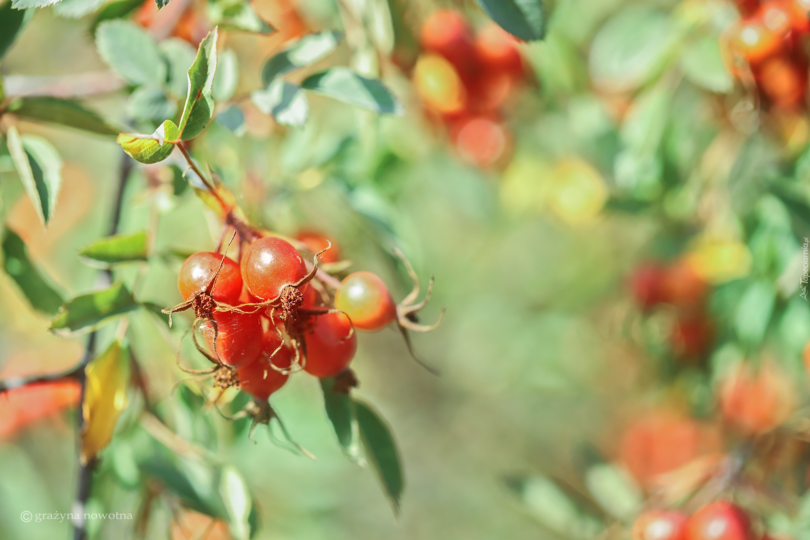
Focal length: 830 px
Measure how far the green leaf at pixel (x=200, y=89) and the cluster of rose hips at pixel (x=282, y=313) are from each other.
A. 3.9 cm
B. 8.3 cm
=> A
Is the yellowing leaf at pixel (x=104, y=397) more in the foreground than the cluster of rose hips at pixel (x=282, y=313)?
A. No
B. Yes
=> A
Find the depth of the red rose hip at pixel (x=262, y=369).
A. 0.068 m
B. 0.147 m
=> B
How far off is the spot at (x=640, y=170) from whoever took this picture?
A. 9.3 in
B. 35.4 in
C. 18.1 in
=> A
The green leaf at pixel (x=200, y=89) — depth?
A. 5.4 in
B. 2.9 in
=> A
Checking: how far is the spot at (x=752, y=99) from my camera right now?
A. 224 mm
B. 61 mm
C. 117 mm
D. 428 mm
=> A
